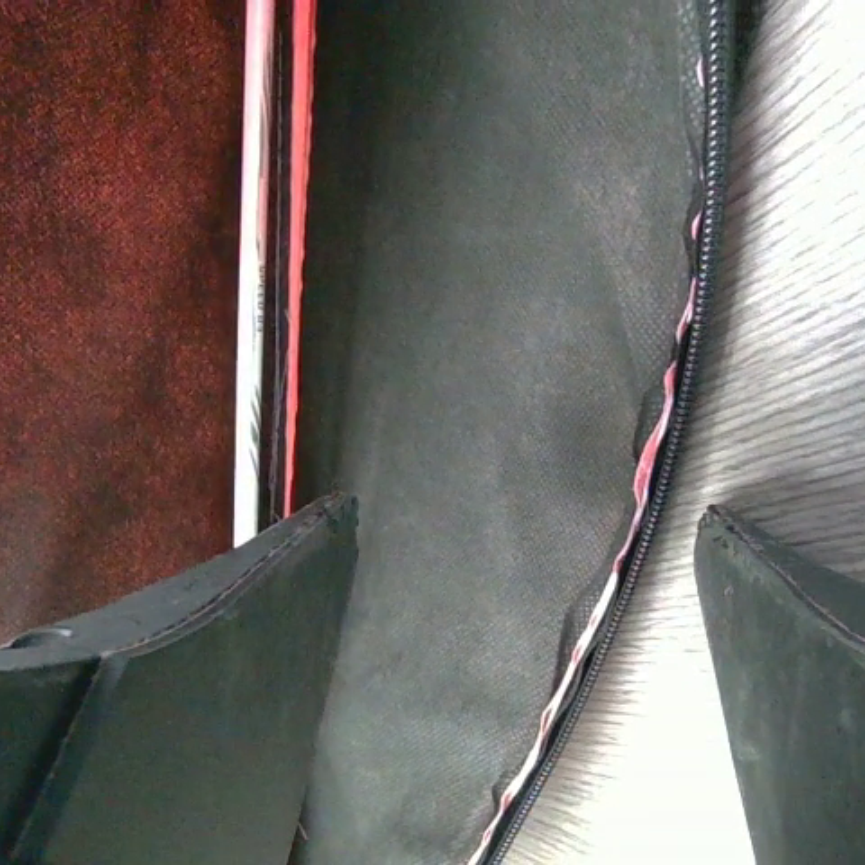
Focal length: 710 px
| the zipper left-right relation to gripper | right |
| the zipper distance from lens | 12.4 cm |
